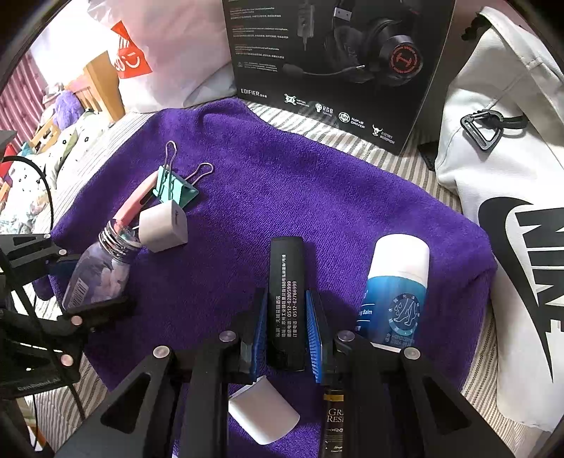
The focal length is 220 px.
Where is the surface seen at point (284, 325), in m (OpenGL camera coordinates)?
(-0.001, -0.046, -0.111)

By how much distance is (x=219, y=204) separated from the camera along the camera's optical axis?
15.9cm

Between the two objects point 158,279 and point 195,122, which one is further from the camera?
point 195,122

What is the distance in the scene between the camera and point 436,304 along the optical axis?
0.116 metres

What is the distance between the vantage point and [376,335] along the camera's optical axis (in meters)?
0.089

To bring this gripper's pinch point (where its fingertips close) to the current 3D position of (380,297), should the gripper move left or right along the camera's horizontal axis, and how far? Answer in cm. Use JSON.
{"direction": "right", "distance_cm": 4.6}

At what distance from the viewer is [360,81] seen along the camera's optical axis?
143mm

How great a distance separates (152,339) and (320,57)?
26.3 cm

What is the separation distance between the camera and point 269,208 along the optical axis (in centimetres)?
15.5

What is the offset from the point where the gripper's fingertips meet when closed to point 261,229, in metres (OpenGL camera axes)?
(-0.018, 0.044, -0.020)

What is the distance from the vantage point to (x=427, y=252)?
0.104m

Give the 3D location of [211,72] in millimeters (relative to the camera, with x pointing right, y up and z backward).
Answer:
(-92, 207, -196)

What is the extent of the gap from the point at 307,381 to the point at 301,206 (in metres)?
0.117

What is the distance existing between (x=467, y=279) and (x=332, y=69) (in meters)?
0.199

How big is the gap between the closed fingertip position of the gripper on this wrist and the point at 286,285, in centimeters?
1.4

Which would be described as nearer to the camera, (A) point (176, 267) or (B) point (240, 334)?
(B) point (240, 334)

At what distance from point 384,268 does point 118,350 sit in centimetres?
19.1

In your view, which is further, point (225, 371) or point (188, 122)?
point (188, 122)

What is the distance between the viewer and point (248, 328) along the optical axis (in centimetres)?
8.5

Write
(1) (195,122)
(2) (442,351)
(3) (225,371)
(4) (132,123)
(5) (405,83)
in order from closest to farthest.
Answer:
(3) (225,371), (2) (442,351), (5) (405,83), (1) (195,122), (4) (132,123)

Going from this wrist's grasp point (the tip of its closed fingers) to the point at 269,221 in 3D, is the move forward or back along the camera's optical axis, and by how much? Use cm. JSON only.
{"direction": "forward", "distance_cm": 2.2}

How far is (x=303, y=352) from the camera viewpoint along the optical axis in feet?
0.342

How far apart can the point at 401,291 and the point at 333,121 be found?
0.598 feet

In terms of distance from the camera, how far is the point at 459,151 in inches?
4.86

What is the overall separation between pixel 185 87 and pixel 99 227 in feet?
0.633

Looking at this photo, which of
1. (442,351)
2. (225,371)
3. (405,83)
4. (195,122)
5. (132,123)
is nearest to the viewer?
(225,371)

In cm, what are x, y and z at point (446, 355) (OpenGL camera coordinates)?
(9.9, -7.1, -9.1)
